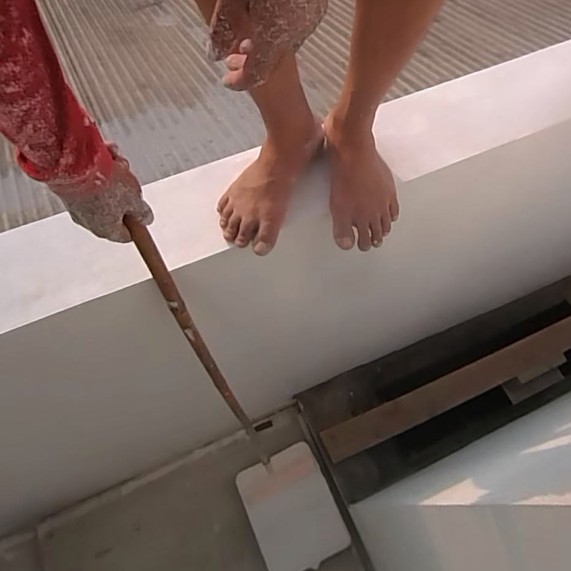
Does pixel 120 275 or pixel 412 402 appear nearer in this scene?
pixel 120 275

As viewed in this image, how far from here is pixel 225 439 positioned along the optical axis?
1.724 m

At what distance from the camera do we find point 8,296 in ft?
2.006

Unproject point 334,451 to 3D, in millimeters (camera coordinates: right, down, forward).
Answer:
(169, 565, 1557)

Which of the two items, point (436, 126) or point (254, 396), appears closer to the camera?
point (436, 126)

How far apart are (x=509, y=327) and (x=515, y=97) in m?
1.395

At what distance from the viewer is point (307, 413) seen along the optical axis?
168.2 centimetres

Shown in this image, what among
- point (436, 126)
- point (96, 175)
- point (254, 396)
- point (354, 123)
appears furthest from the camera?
point (254, 396)

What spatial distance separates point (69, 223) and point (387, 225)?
0.455 metres

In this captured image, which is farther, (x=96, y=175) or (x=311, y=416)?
(x=311, y=416)

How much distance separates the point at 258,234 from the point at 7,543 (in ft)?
5.364

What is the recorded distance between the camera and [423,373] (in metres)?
1.822

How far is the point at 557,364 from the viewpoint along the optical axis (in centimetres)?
180.0

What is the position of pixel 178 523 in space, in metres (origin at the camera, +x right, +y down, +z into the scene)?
(-0.374, 0.836, 1.620)

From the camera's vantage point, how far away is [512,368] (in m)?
1.802

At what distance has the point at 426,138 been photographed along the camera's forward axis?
0.717 metres

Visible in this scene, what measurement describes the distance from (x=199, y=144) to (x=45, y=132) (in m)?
2.505

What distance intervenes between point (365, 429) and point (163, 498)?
76.8 centimetres

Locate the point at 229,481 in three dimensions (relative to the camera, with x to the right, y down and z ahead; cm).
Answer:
(-20.4, 71.3, 167.1)

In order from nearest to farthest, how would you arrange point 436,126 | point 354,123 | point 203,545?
point 354,123
point 436,126
point 203,545

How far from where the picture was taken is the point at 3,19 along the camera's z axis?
292 millimetres

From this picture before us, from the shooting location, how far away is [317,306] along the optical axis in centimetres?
94.4

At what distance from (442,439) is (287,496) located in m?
0.598
